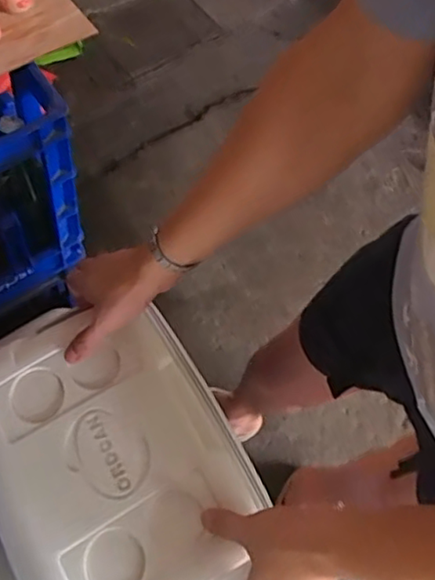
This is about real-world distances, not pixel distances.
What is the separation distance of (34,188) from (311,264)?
29.51 inches

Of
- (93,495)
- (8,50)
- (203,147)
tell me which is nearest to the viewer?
(93,495)

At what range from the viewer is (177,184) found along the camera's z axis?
1.51m

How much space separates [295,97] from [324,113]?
0.071 feet

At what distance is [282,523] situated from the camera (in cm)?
50.5

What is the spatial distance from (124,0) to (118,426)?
4.843 ft

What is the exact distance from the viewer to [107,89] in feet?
5.25

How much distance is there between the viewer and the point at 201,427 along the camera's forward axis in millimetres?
621

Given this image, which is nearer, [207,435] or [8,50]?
[207,435]

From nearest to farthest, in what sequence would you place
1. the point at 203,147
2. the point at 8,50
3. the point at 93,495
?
the point at 93,495
the point at 8,50
the point at 203,147

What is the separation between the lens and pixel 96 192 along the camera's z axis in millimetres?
1501

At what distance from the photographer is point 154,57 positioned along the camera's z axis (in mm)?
1643

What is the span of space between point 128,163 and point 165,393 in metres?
1.00

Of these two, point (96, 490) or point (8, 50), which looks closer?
point (96, 490)

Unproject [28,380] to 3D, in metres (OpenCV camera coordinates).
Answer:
(-0.181, 0.082, 0.604)

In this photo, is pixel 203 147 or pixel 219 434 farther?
pixel 203 147

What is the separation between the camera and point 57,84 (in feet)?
5.22

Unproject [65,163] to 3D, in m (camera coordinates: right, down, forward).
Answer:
(-0.198, -0.165, 0.778)

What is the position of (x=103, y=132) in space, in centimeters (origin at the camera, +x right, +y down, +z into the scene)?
(-29.3, -40.6, 152.9)

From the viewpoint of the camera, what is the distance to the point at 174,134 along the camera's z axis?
152.0 cm

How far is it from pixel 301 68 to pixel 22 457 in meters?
0.41

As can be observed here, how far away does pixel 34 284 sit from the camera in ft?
3.21

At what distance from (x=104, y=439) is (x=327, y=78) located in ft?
1.24
